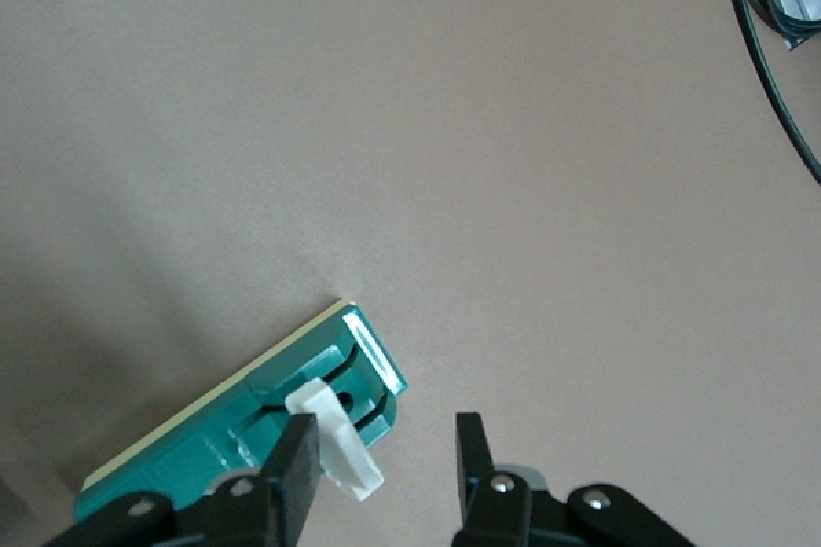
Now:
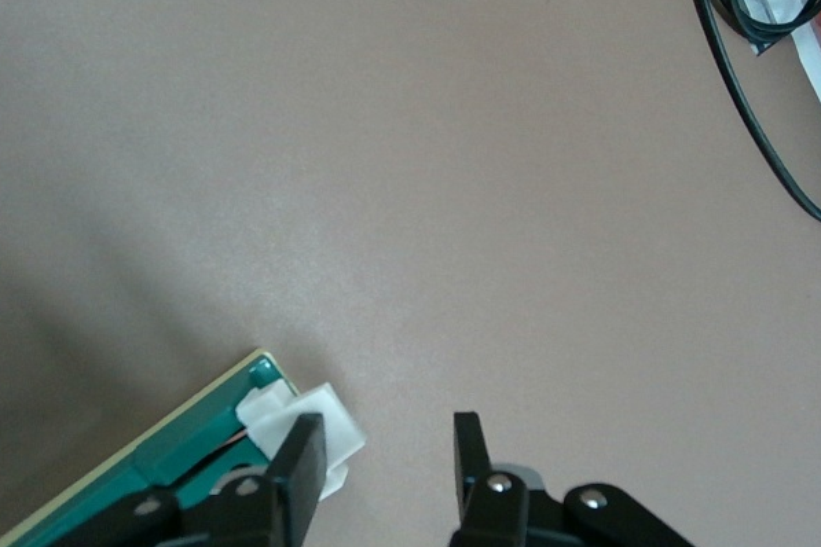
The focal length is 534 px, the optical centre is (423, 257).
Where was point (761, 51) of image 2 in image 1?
[794, 46]
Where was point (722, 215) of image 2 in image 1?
[753, 199]
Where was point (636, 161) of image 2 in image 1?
[674, 146]
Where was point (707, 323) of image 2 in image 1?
[737, 299]
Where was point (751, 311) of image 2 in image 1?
[778, 290]
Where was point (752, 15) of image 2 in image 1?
[787, 12]
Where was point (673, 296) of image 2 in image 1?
[705, 272]
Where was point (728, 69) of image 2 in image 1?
[762, 62]
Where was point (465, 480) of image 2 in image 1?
on the gripper
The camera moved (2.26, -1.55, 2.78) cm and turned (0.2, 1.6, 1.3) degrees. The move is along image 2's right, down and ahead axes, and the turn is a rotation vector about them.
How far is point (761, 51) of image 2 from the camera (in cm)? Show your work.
Match in image 1: (794, 46)
Lens distortion: small
Without the rotation = (794, 46) rotated by (-0.2, -1.6, -1.3) degrees = (767, 44)
Disparity in y = 44 - 51 = -7 px, too small to triangulate
Depth by eye ~ 35.6 cm
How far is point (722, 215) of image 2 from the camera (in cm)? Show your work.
Match in image 1: (753, 199)
Lens distortion: small
Without the rotation = (753, 199) rotated by (-0.2, -1.6, -1.3) degrees = (731, 195)
Disparity in y = 195 - 215 = -20 px
Pixels from centre = 195 - 257 = -62 px
Depth = (focal length * move down - pixels from centre * move ahead) / disparity = (534 * (-1.55) - (-62) * 2.78) / (-20) = (-827.7 - (-172.36)) / (-20) = -655.34 / (-20) = 32.8 cm
